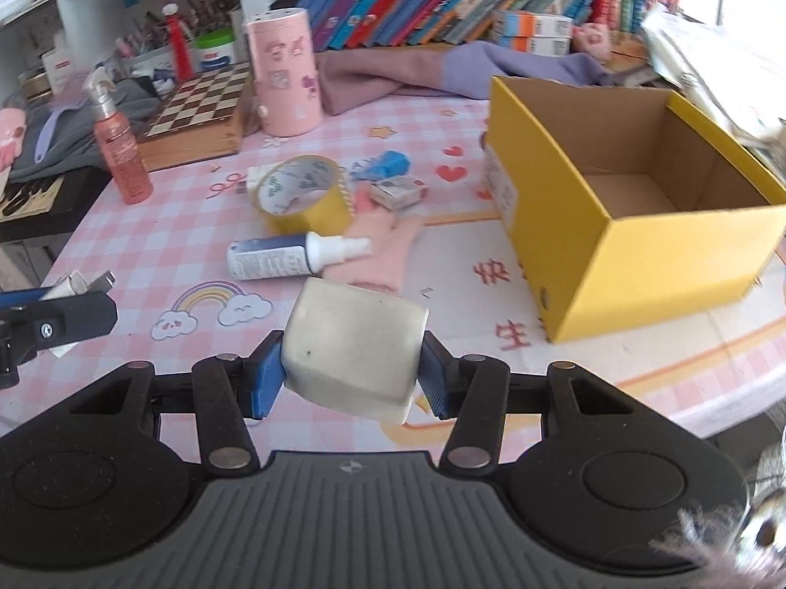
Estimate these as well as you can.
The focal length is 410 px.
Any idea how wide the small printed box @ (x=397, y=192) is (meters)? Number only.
0.035

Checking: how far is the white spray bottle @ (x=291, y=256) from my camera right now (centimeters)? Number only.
31.5

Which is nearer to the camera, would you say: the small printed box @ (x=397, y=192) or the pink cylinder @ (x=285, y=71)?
small printed box

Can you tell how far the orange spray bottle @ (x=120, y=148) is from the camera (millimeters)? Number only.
408

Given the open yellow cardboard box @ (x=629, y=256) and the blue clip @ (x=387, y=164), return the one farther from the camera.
blue clip

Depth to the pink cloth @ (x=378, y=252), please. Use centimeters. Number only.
32.9

